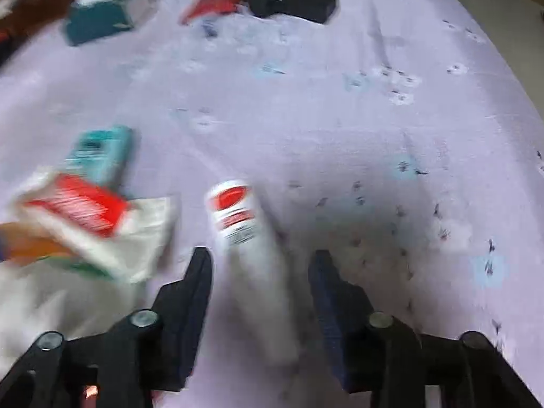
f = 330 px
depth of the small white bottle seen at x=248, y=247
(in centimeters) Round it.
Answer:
15 cm
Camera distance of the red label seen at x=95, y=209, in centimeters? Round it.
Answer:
18 cm
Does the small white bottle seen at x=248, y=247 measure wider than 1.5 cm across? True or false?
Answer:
true
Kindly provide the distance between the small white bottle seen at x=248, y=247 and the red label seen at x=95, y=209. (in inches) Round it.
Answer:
4 in
